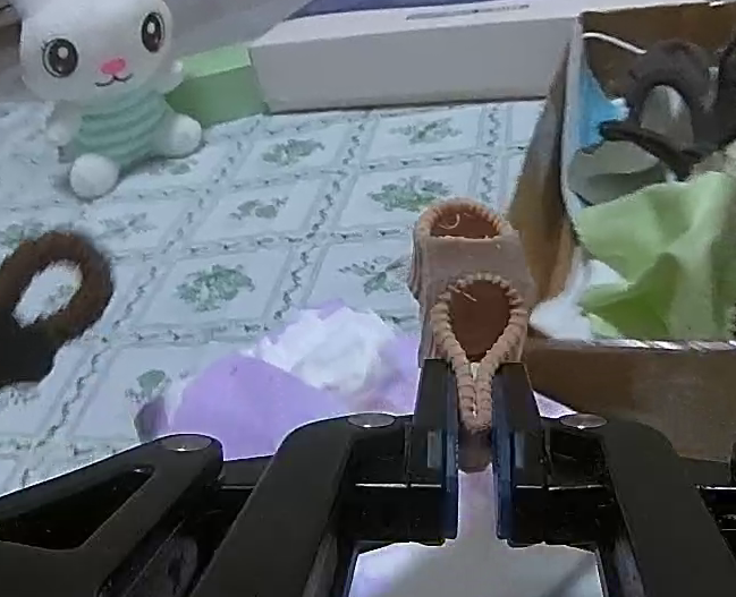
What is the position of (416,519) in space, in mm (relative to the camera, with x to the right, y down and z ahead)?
(5, 25, 95)

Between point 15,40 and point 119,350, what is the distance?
1402 mm

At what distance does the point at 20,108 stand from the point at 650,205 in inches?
28.97

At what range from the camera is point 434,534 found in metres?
0.10

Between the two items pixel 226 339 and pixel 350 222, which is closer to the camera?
pixel 226 339

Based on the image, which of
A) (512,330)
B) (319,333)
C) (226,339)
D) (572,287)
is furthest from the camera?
(226,339)

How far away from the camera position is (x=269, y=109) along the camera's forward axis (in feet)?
2.24

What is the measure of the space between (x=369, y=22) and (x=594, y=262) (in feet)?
1.15

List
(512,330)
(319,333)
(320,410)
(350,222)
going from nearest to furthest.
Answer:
1. (512,330)
2. (320,410)
3. (319,333)
4. (350,222)

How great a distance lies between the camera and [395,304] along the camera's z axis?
0.42 m

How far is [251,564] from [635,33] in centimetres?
51.7

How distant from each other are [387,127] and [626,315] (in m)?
0.33

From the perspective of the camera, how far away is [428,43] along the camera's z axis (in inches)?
23.54

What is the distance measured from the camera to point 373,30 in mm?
616

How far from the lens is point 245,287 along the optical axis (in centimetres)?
47.0

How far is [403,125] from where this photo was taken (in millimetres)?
605

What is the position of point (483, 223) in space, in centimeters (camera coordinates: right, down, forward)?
(2.2, -1.4, 15.8)

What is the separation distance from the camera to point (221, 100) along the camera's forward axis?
683mm

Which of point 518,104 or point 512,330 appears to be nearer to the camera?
point 512,330

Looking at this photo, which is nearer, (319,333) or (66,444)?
(319,333)

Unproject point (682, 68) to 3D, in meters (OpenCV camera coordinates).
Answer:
(0.152, -0.110, 0.380)

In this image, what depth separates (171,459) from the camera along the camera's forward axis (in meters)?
0.09

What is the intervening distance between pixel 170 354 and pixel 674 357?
268 mm
